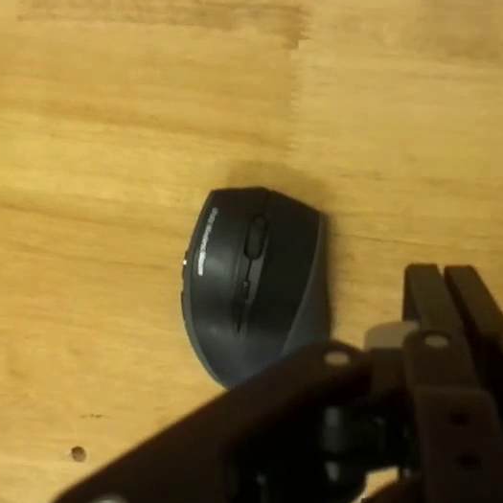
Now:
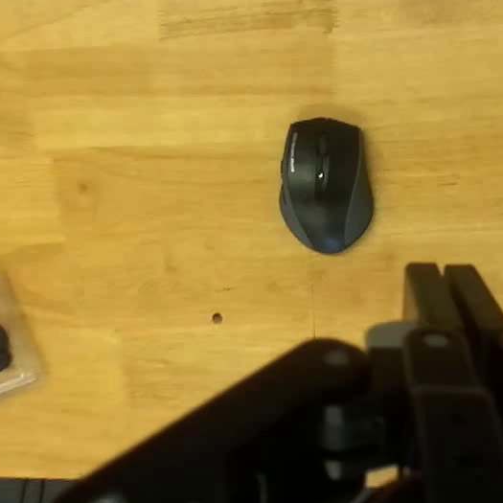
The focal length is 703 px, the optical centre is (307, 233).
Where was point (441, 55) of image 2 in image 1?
[473, 111]
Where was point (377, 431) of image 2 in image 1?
on the gripper
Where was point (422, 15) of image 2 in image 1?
[452, 41]
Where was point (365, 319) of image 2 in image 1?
hidden
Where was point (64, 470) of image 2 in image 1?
out of view
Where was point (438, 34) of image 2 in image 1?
[474, 76]
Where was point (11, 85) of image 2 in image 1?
out of view
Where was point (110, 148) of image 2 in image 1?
out of view
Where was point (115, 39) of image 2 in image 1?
out of view
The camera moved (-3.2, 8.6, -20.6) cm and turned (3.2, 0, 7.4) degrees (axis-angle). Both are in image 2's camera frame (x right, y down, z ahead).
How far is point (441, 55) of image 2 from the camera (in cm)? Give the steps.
Match in image 1: (473, 111)
Lens distortion: small
Corrected for the turn = (473, 111) rotated by (-3.2, 0, -7.4) degrees = (457, 131)
Shift in y = 131 − 55 = 76 px
Pixels from centre = 131 − 233 = -102 px
Depth = (focal length × move down − pixels from centre × move ahead) ÷ shift = (703 × 8.6 − (-102) × (-20.6)) ÷ 76 = (6045.8 − 2101.2) ÷ 76 = 3944.6 ÷ 76 = 51.9 cm
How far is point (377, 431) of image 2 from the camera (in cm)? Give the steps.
Match in image 1: it moves with the camera, so can't triangulate
Estimated depth ≈ 12.3 cm
